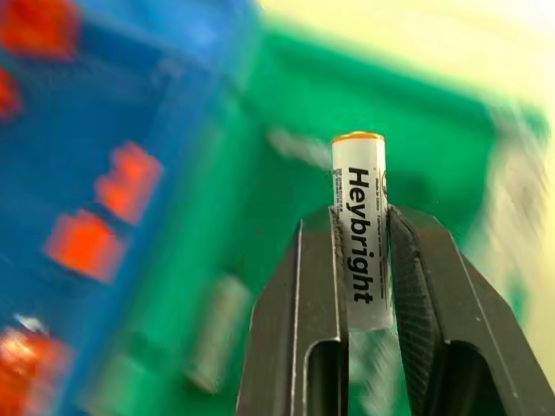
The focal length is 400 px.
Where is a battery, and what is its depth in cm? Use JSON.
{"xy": [359, 151], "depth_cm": 9.4}
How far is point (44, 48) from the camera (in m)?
0.203
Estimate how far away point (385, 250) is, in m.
0.093
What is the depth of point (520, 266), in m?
0.151
